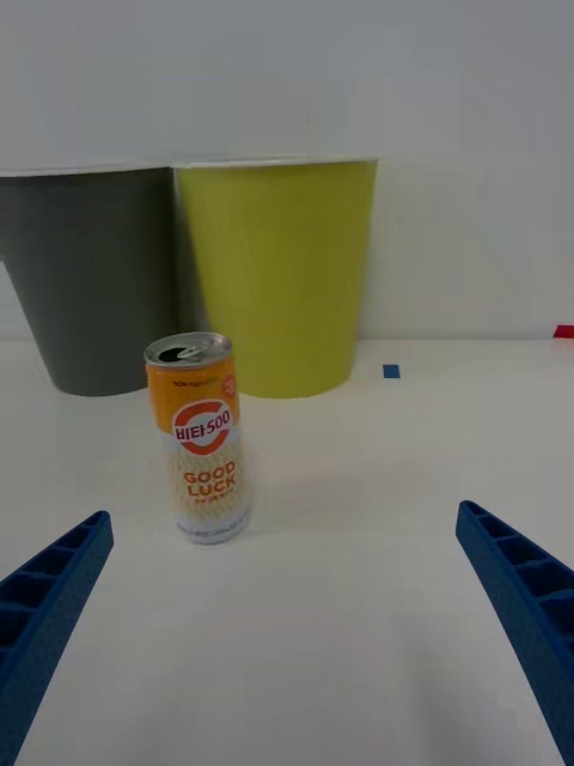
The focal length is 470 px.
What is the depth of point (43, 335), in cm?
49.1
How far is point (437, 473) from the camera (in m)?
0.376
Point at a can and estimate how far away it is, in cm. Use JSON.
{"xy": [200, 437], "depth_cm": 27.3}
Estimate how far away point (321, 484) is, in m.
0.369
